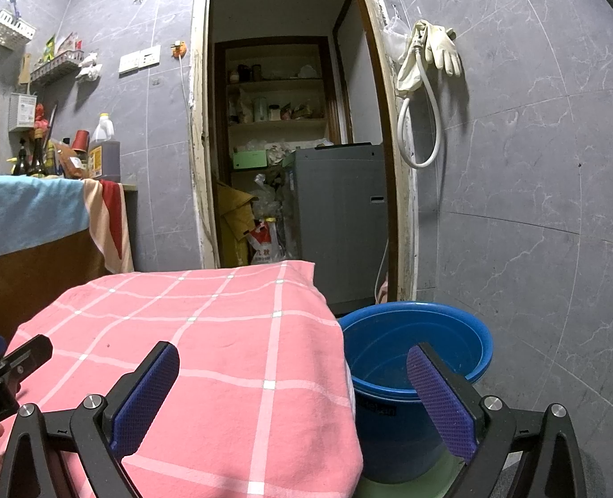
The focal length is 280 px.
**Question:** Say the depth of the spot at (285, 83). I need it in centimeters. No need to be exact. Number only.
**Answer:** 196

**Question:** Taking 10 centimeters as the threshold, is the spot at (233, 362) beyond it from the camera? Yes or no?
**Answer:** Yes

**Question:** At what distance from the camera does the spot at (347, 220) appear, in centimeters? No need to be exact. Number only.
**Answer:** 130

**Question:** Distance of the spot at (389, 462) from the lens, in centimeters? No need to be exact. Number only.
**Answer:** 33

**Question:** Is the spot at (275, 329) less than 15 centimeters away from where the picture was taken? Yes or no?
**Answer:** No

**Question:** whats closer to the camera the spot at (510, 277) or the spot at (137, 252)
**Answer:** spot at (510, 277)

